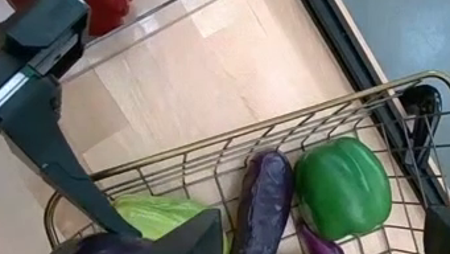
1. Which way does the green pepper at [345, 189] slide in the picture if it's pulled toward the long eggplant, right or left?
left
2. If you extend the line from the green pepper at [345, 189] through the long eggplant beyond the long eggplant, does it keep heading right or left horizontally?
left
3. Which side of the image centre has room free of the basket at [437, 99], right or left?
left
4. To set a cup down right next to the basket at [437, 99], which side of the image should it go on, left or right?
right
